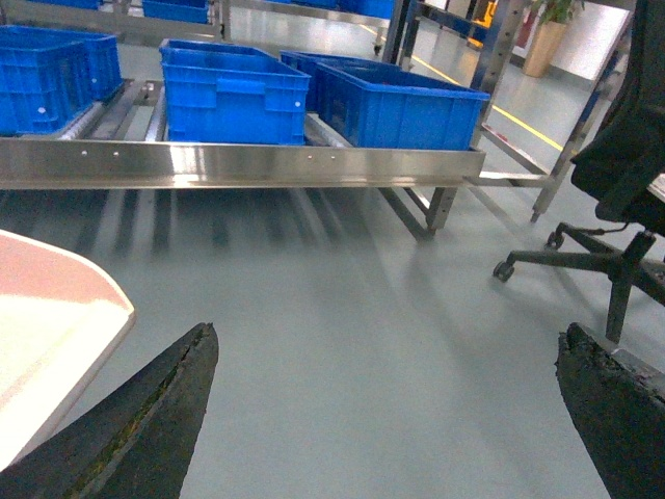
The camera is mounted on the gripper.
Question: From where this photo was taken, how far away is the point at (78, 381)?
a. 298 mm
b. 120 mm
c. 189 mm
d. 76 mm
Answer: c.

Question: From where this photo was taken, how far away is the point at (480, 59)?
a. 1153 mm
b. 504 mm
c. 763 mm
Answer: a.

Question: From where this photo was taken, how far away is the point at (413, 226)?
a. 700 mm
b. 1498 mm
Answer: b.

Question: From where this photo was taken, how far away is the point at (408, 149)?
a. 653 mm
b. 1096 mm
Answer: b.

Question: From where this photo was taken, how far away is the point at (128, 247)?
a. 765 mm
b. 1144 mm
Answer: b.

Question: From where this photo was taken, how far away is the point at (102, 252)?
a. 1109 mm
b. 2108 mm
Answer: a.

